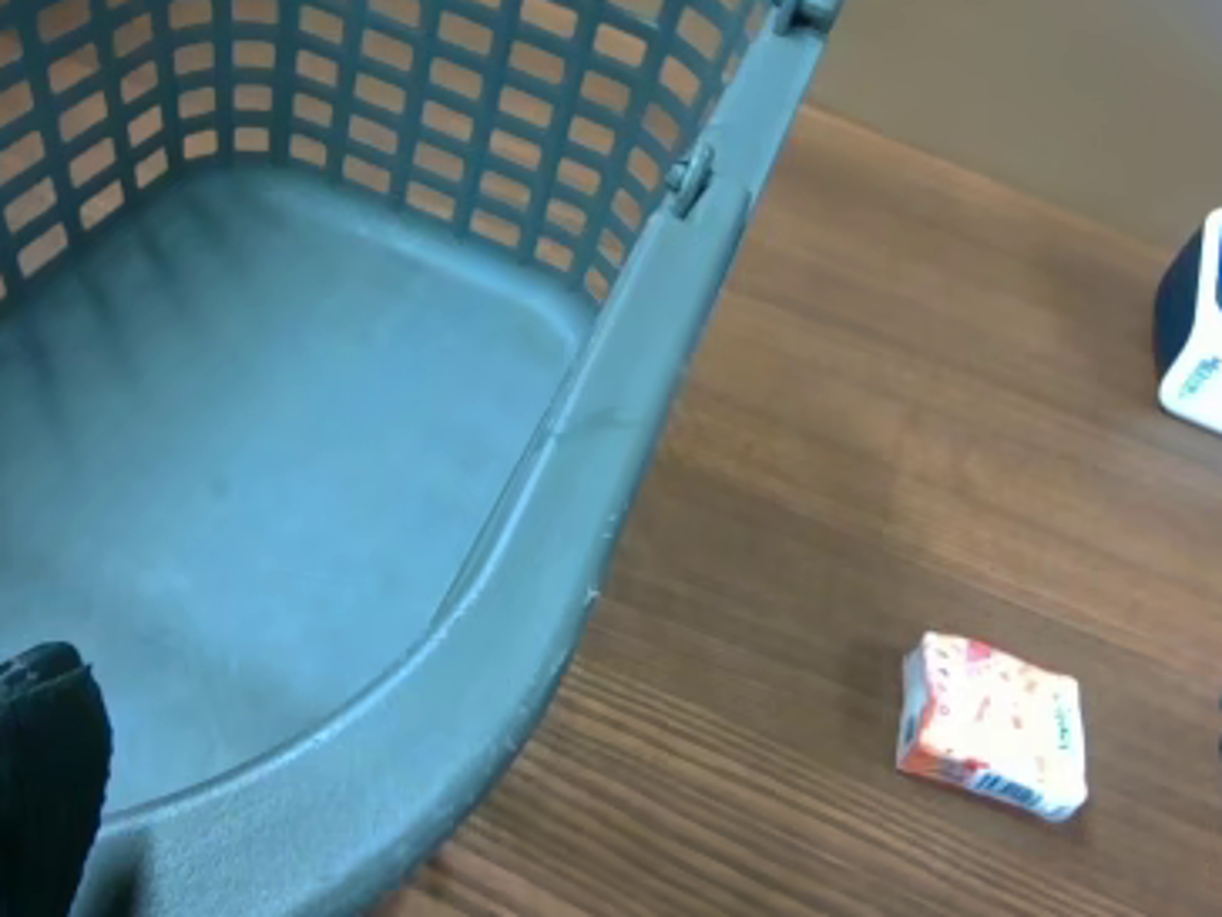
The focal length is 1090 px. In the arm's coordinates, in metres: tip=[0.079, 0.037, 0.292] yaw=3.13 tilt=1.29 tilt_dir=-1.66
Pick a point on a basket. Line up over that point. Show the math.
Basket: at (266, 314)
Where the gripper would land: below the picture
Error right in the picture ≈ -0.113 m
Error up in the picture ≈ 0.318 m
Picture right, in the arm's axes = (cos(yaw), sin(yaw)) = (cos(3.13), sin(3.13)) = (-1.000, 0.012)
Picture up, in the arm's axes = (-sin(yaw), cos(yaw)) = (-0.012, -1.000)
Move = error right × picture right + error up × picture up = -0.113 × (-1.000, 0.012) + 0.318 × (-0.012, -1.000) = (0.109, -0.319) m
Target = tip + move = (0.079, 0.037) + (0.109, -0.319) = (0.188, -0.282) m
Length of the move = √(0.109² + (-0.319)²) = 0.337 m
Lined up before the move (within 0.02 m)? 0.337 ≥ 0.02, so no
